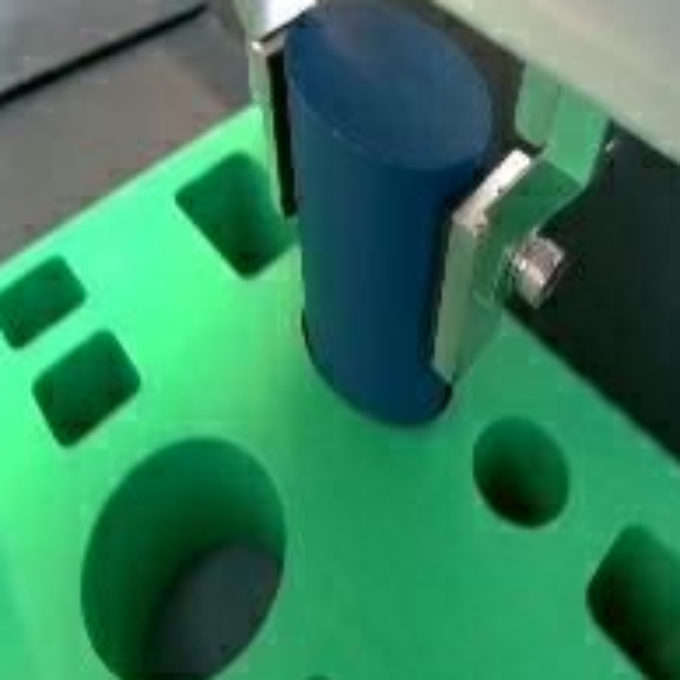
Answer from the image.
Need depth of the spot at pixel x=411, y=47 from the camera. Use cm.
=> 13.1
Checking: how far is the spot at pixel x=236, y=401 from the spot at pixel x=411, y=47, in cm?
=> 8.9
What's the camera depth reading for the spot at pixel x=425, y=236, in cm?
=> 12.1
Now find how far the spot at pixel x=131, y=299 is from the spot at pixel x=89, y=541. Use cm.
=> 6.7
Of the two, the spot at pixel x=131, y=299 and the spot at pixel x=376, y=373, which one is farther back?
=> spot at pixel x=131, y=299
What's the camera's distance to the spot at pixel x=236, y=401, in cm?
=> 16.5
